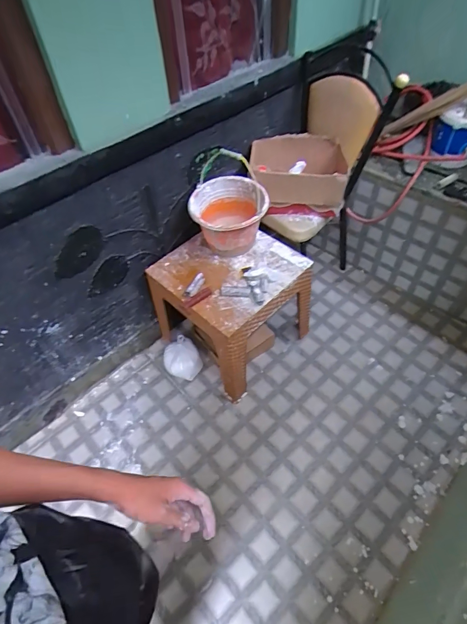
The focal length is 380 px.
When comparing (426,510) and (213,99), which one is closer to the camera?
(213,99)

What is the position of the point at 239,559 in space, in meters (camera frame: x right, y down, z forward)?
(0.020, 0.800, 1.216)

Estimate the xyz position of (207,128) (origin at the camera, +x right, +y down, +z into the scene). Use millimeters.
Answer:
(-85, -603, 1234)

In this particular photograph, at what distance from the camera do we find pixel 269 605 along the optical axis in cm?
114.5

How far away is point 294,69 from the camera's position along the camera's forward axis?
4.073 ft

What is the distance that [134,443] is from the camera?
4.810 ft

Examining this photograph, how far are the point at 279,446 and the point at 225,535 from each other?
1.164 ft

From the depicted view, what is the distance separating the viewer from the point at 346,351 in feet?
5.39

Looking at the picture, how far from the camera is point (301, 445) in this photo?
4.654ft

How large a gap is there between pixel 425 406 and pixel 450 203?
764mm

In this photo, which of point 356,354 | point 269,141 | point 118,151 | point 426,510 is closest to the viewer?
point 118,151

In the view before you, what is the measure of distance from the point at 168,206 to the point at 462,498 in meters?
1.39

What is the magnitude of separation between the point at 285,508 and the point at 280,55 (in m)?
1.49

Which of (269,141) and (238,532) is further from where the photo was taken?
(269,141)

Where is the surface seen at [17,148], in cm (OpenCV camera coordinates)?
(-53.7, -40.7, 93.5)

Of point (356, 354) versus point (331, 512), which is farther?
point (356, 354)

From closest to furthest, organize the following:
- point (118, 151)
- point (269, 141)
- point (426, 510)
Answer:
point (118, 151) < point (426, 510) < point (269, 141)

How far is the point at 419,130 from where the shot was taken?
54.90 inches

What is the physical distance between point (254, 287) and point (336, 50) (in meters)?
0.86

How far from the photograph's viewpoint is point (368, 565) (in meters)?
1.18

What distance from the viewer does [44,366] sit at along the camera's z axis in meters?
1.36

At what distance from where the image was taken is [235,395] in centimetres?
151.3

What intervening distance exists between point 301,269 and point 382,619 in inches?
42.77
